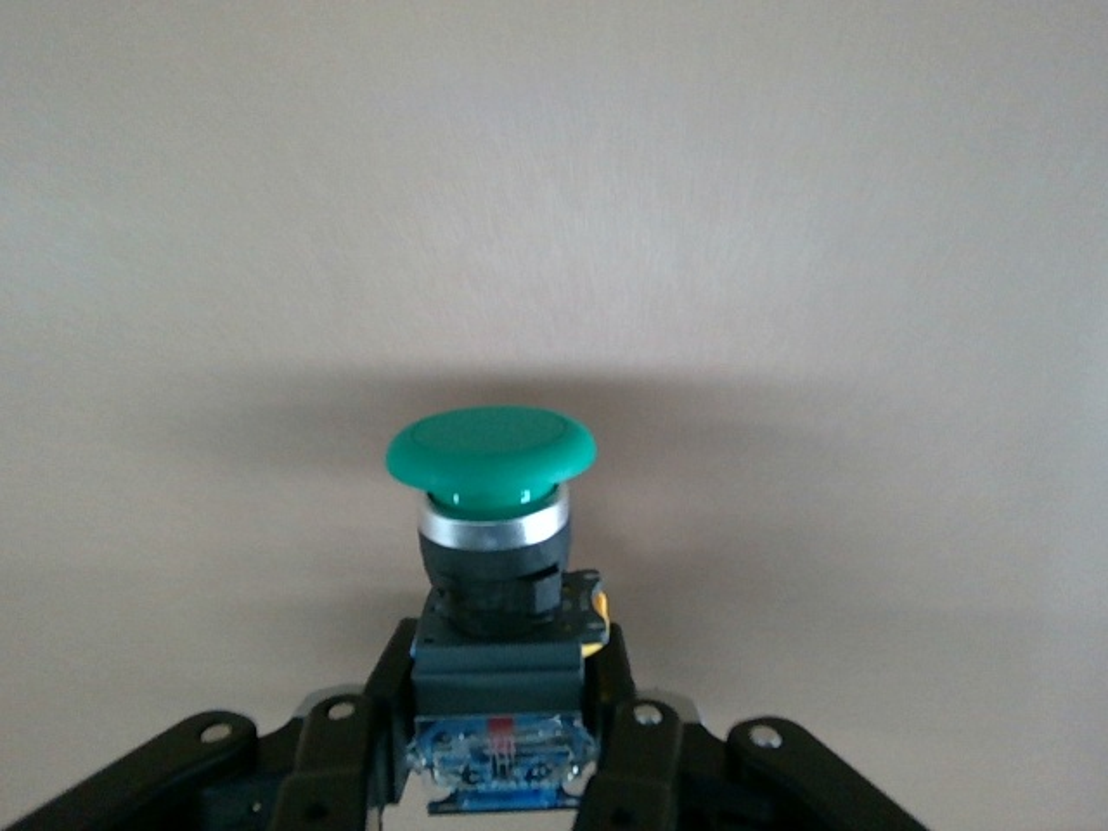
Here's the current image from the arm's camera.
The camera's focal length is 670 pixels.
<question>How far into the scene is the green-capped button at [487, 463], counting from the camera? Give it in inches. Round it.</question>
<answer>5 in</answer>
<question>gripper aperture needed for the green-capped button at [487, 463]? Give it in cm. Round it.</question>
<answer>4 cm</answer>
